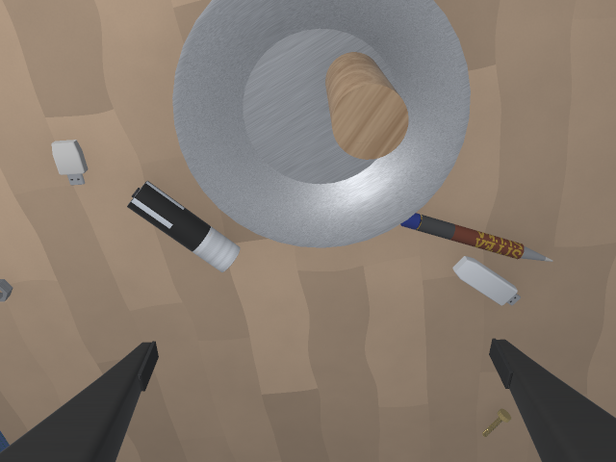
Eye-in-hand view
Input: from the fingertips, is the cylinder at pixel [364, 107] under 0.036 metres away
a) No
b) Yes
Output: a
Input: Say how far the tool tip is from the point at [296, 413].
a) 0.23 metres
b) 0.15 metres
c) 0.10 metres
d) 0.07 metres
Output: a
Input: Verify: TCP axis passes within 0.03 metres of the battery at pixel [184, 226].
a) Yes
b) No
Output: b
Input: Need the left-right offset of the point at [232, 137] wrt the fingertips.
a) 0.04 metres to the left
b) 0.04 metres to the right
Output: a
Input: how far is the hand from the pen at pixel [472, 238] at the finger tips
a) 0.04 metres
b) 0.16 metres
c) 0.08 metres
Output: b
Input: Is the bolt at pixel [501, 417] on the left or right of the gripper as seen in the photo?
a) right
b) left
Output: a
